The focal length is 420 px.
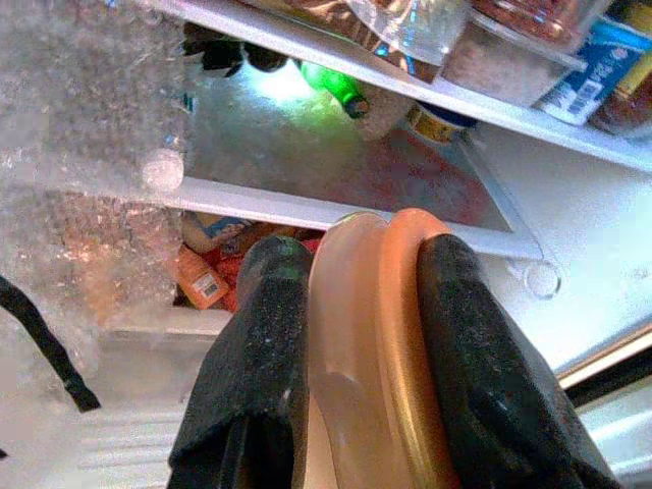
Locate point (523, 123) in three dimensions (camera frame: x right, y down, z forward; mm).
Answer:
(155, -95, 330)

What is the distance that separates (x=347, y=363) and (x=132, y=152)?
222 mm

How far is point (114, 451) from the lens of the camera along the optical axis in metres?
0.648

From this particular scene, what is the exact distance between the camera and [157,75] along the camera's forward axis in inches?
8.66

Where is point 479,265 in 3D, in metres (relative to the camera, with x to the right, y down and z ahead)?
(0.029, 0.005, 0.080)

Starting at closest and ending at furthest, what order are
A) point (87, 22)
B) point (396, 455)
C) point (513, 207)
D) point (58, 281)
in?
point (396, 455), point (87, 22), point (58, 281), point (513, 207)

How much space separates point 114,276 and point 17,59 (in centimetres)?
15.8

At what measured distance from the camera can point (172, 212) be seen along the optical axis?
0.979 ft

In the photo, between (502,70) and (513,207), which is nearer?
(502,70)

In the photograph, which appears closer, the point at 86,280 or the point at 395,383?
the point at 395,383

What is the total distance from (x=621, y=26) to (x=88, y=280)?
44.0cm

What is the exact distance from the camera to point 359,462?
69 millimetres

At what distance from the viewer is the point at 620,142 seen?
38.1 cm

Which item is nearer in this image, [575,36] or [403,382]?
[403,382]

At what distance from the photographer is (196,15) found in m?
0.213

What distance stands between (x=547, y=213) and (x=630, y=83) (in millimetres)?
198

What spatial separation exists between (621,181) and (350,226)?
47.5 cm

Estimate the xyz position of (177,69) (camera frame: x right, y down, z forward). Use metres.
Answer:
(-0.082, -0.093, 0.221)

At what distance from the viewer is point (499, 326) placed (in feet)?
0.204

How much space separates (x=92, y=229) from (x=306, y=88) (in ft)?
1.405

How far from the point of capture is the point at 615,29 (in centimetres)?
31.6

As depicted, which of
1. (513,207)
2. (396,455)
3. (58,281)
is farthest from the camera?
(513,207)

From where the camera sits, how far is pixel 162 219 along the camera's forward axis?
298 millimetres
